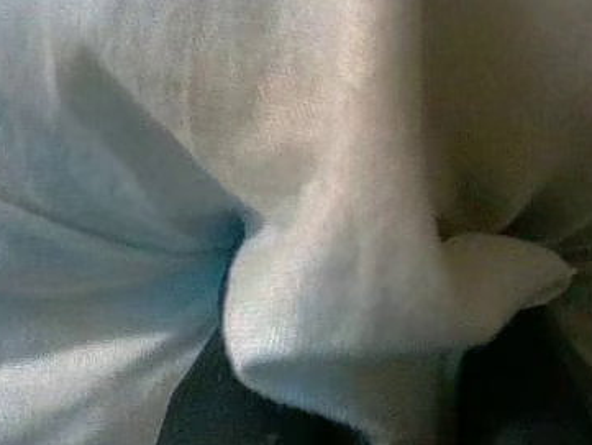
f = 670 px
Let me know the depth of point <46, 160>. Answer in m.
Roughly 0.071m.
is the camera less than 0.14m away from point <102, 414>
Yes.
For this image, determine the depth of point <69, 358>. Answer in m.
Roughly 0.089m.
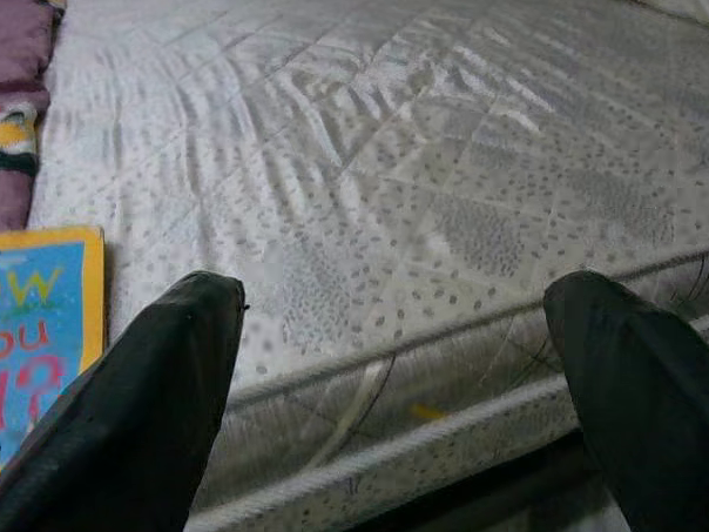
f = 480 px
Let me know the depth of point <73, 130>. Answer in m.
Roughly 0.508m.
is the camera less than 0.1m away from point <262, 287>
No.
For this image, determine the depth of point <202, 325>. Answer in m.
Roughly 0.077m.
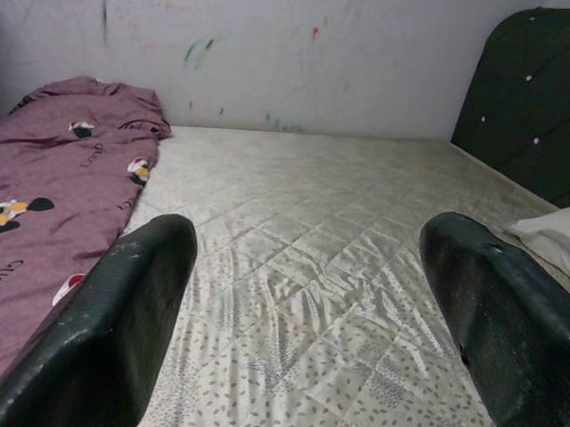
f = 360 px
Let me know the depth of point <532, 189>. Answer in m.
Roughly 1.195m.
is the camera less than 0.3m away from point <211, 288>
No.
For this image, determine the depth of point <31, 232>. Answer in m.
Roughly 0.682m.
